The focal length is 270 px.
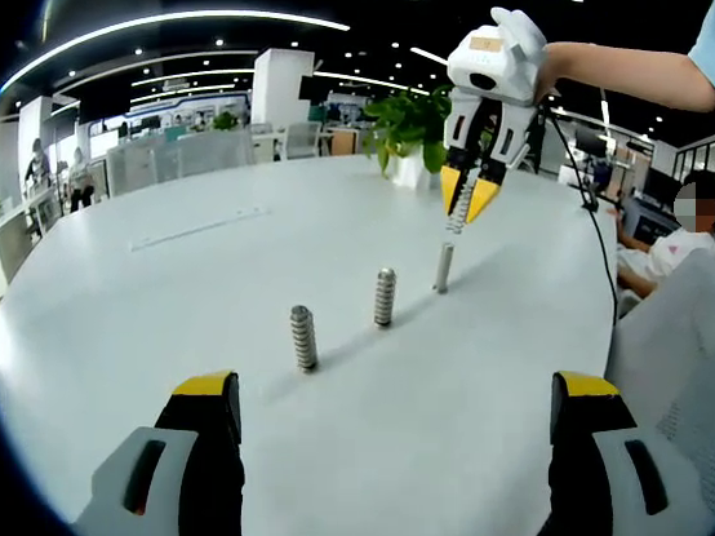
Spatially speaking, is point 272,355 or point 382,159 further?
point 382,159

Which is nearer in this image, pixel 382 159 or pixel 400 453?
pixel 400 453

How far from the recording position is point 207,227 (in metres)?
0.439

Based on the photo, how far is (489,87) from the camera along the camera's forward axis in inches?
6.62

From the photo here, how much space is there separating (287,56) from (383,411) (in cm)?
572.5

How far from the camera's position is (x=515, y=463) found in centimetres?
12.3

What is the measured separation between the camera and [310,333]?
185 millimetres

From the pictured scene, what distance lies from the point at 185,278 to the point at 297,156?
3043mm

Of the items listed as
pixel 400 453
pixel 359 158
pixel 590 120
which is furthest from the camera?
pixel 590 120

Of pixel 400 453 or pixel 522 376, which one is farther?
pixel 522 376

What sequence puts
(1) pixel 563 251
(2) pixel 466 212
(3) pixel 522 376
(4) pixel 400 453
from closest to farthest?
(4) pixel 400 453 → (3) pixel 522 376 → (2) pixel 466 212 → (1) pixel 563 251

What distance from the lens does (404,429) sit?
15.8 cm

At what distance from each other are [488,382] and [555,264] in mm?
306

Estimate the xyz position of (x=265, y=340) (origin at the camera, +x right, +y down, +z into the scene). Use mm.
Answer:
(-82, 64, 227)

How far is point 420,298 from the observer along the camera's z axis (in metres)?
0.288

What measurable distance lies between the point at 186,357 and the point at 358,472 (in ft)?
0.555

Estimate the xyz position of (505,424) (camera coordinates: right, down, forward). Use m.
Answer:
(0.102, 0.115, 0.152)

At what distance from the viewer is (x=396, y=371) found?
204mm

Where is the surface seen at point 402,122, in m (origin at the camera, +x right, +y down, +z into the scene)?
(0.103, -0.363, 0.607)

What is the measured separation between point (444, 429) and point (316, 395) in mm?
93

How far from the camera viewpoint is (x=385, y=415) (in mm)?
169

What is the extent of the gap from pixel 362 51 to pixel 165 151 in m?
5.403

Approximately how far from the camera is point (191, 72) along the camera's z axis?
3.900m
